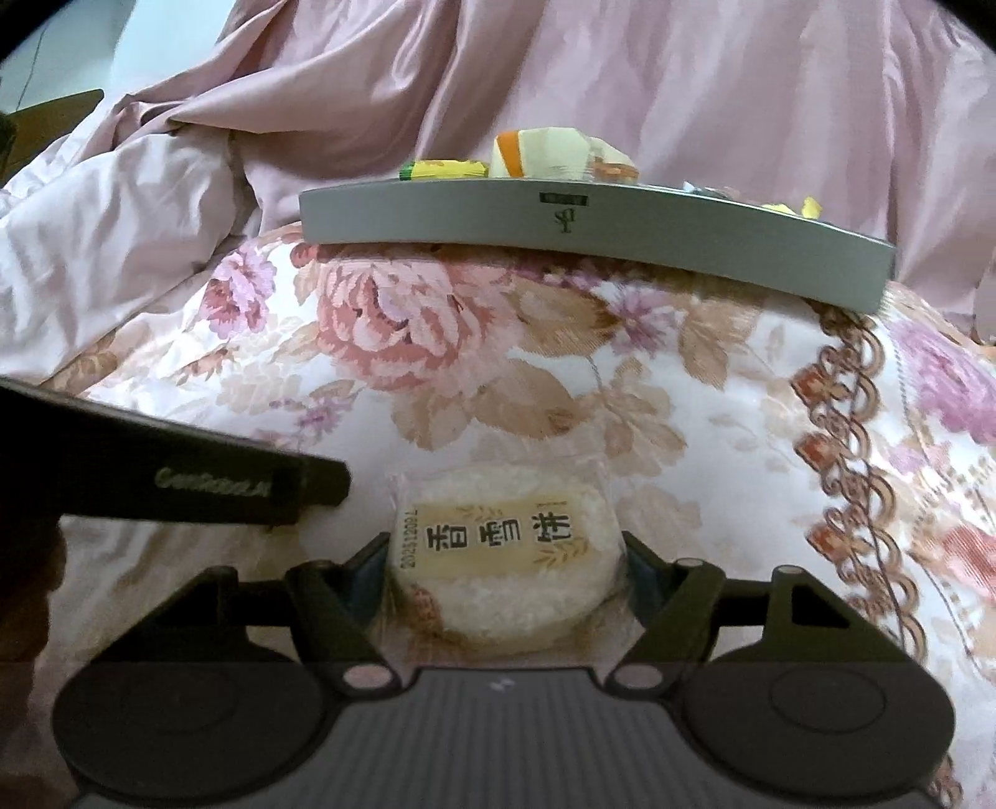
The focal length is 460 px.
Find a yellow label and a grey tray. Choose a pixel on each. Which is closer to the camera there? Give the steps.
Yellow label: pixel (505, 554), depth ≈ 12.2 cm
Grey tray: pixel (623, 224), depth ≈ 19.4 cm
Comparison: 12.2 < 19.4
Closer to the camera: yellow label
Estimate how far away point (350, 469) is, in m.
0.197
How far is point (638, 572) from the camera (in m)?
0.112
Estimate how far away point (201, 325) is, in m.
0.300
